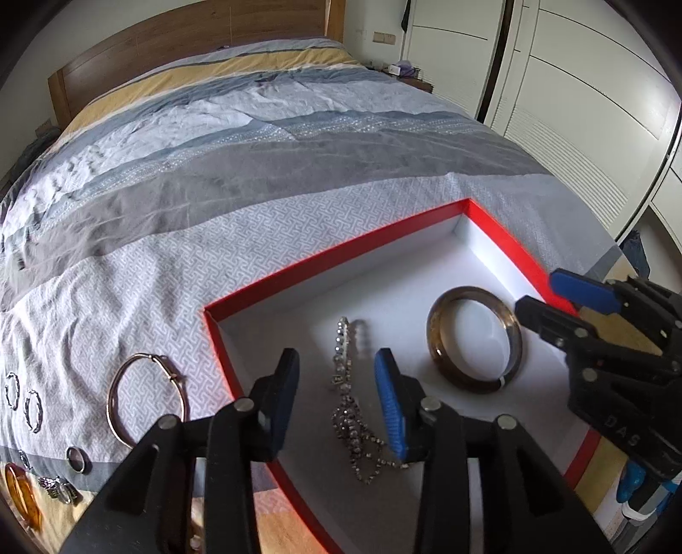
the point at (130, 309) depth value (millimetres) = 153
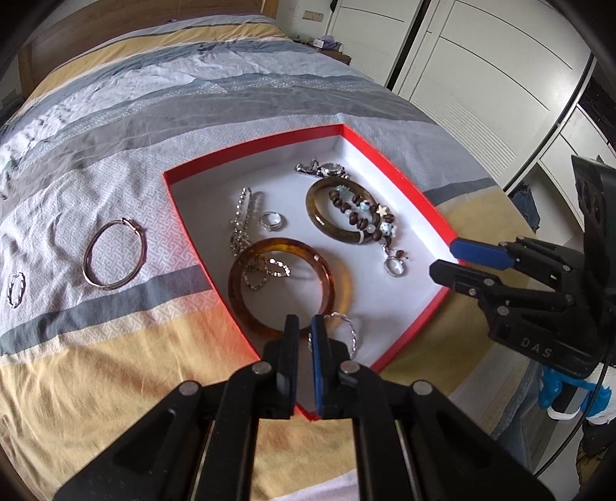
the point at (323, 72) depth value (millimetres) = 499
